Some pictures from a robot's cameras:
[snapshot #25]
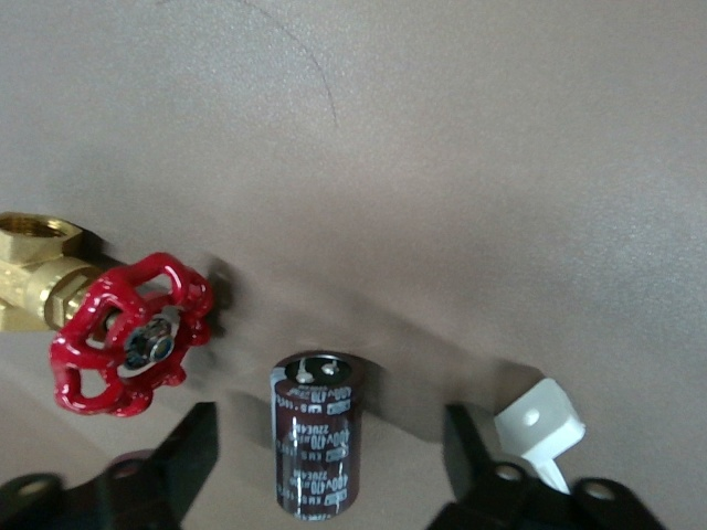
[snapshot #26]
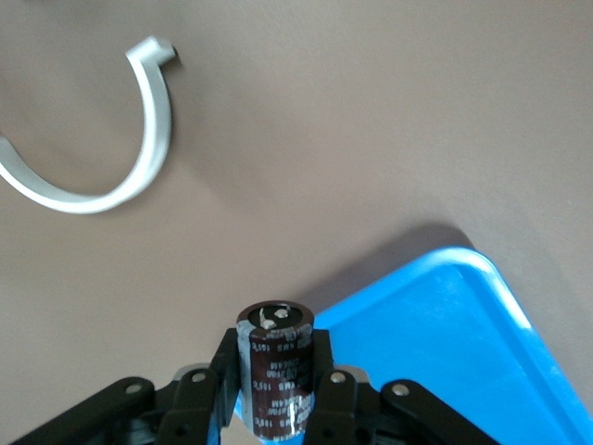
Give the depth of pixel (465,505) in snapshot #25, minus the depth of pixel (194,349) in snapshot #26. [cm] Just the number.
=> -26.7
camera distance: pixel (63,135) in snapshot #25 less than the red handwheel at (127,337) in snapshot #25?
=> nope
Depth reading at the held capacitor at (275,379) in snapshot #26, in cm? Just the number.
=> 12.8
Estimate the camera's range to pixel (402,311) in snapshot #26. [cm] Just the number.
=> 31.2
